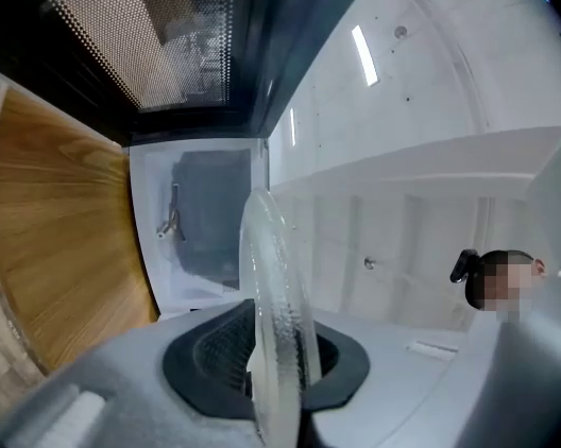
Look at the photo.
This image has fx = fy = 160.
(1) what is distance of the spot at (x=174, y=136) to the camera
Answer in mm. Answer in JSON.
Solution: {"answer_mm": 180}
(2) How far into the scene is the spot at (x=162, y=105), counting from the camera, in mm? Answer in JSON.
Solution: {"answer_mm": 126}
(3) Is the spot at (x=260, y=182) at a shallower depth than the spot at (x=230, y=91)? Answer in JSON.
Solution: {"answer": false}
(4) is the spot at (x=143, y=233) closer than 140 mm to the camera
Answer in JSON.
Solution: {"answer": false}
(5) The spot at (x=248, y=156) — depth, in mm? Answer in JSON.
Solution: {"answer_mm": 241}
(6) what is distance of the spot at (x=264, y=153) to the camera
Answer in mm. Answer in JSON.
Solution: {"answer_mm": 245}
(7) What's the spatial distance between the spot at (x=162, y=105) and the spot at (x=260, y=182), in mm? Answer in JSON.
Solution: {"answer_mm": 176}
